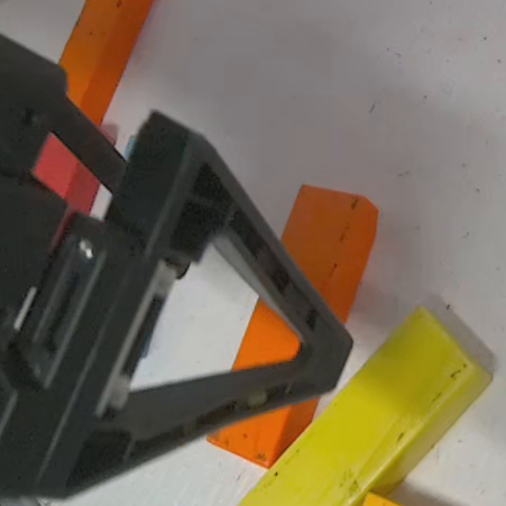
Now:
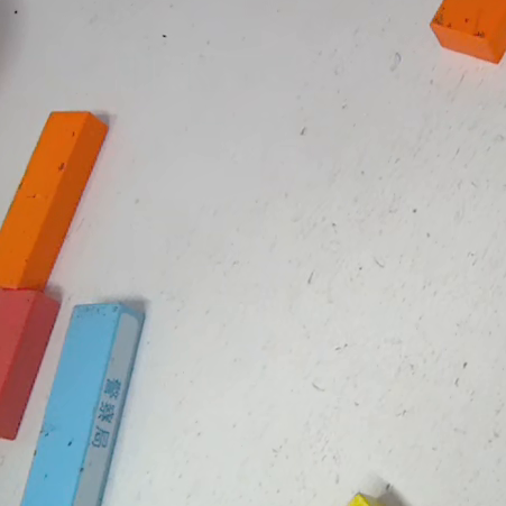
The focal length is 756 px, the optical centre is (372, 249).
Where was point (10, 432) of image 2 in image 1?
hidden
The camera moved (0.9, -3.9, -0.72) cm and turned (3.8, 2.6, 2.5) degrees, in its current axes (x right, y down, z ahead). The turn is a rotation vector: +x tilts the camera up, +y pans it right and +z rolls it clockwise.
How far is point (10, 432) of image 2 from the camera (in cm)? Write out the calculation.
In image 1: hidden, so can't triangulate
Estimated depth ≈ 31.5 cm
